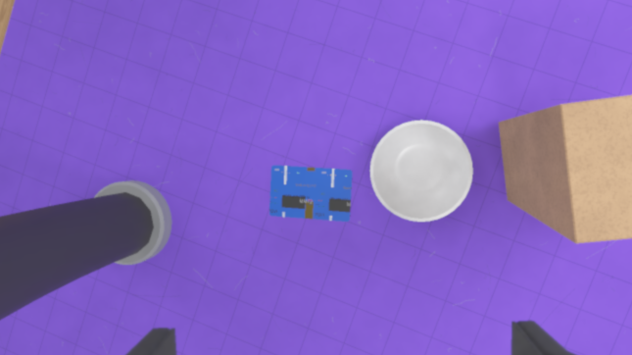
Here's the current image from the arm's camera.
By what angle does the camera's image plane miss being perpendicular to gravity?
12 deg

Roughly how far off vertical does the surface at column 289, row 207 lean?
90 deg

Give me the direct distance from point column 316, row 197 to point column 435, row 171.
0.124 m

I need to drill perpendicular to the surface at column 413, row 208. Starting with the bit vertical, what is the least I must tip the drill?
46 deg

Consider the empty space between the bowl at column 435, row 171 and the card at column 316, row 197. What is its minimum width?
0.029 m

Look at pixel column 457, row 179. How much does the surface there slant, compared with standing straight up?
47 deg

